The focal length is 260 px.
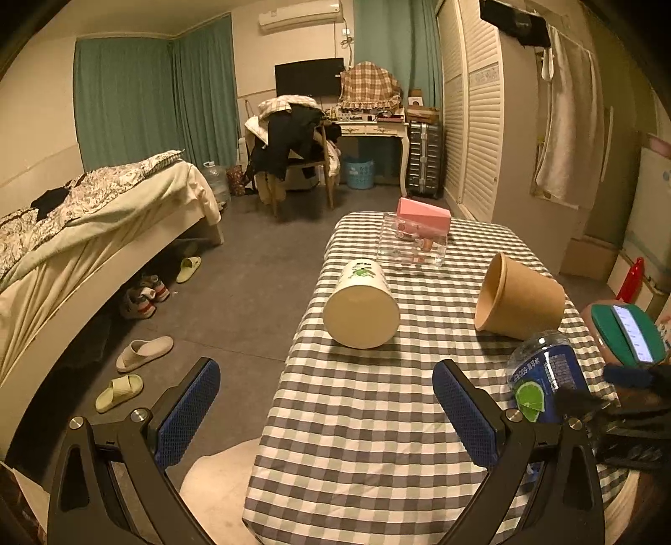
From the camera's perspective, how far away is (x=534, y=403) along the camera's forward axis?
135mm

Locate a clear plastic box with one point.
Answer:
[412, 245]

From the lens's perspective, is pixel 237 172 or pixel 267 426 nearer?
pixel 267 426

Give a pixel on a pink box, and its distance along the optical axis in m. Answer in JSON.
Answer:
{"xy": [423, 214], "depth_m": 0.416}

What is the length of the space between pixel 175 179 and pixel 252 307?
0.784m

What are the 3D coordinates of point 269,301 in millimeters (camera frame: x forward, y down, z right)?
(1144, 63, -258)

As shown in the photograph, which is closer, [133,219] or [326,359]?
[326,359]

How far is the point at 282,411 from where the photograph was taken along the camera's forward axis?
199 millimetres

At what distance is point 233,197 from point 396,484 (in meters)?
2.924

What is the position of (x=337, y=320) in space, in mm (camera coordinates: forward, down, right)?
(238, 31, 11)

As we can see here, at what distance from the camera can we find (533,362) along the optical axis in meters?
0.149

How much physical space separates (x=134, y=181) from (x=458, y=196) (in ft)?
7.073

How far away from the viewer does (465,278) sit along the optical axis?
33.7 centimetres

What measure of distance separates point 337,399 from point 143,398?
0.913m

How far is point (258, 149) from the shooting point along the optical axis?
5.213 ft

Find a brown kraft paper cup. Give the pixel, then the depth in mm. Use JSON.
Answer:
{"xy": [519, 301], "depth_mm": 198}

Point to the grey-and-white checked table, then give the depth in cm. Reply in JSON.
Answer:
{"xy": [377, 419], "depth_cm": 18.7}

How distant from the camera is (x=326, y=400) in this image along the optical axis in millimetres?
205

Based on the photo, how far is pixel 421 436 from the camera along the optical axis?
169 millimetres

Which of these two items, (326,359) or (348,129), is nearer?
(326,359)

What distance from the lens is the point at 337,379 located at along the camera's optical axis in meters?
0.224
